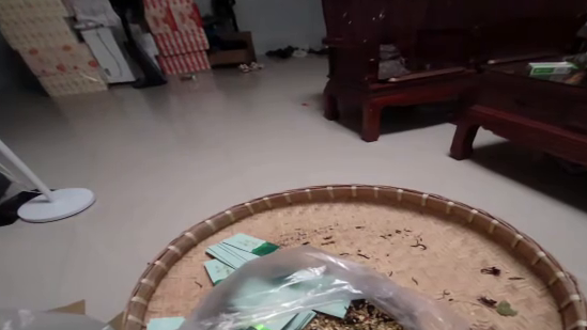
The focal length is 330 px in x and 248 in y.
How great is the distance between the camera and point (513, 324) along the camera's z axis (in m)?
0.415

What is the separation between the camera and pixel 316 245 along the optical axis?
2.116 feet

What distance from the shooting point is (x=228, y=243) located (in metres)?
0.688

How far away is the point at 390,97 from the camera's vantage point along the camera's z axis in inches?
77.92

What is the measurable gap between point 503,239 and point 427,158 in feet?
4.700

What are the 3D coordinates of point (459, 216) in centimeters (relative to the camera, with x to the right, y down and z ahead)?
(32.9, 13.3, 64.2)

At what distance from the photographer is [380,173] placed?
185.6 centimetres

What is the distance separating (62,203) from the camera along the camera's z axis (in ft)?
5.534

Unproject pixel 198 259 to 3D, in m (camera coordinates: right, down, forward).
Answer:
(-0.204, 0.260, 0.668)

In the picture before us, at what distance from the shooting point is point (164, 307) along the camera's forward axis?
1.753ft

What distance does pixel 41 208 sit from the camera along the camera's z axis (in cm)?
173.3

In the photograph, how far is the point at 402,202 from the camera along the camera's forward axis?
726 millimetres

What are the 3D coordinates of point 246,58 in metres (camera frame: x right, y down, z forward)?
(-0.607, -1.749, 5.101)
